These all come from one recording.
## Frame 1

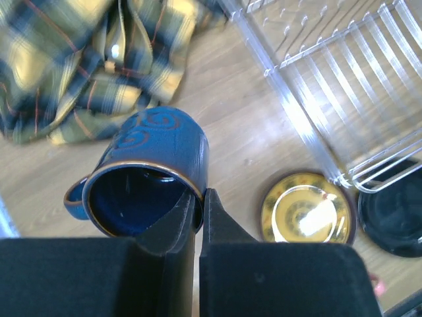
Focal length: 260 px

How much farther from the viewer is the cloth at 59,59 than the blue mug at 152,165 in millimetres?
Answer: 246 millimeters
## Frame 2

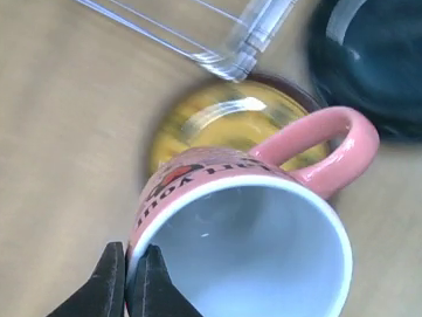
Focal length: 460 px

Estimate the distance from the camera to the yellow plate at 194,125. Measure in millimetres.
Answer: 379 millimeters
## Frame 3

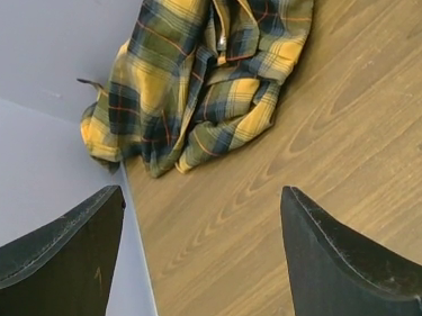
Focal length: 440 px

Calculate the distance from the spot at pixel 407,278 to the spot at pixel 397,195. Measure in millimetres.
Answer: 307 millimeters
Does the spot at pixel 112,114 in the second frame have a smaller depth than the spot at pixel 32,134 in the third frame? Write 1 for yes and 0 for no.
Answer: 1
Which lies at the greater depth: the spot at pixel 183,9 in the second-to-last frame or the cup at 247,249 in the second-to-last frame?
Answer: the spot at pixel 183,9 in the second-to-last frame
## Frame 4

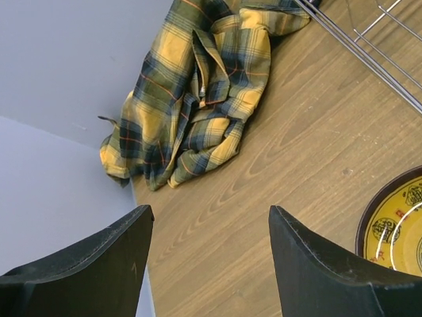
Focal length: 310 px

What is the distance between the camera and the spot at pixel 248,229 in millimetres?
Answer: 396 millimeters
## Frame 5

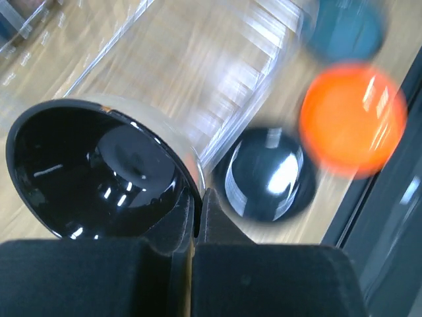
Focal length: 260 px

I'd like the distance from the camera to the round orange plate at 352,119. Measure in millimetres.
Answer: 384 millimeters
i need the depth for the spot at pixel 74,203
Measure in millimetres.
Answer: 164 millimeters
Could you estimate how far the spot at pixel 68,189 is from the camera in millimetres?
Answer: 162 millimeters
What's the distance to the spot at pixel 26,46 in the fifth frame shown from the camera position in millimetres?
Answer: 379 millimeters
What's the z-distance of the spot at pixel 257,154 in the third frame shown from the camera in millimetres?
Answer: 485 millimeters
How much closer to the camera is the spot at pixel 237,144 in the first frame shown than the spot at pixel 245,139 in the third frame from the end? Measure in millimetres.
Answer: 71 millimeters
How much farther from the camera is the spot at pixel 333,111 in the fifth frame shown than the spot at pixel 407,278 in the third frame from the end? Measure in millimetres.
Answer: 307 millimeters
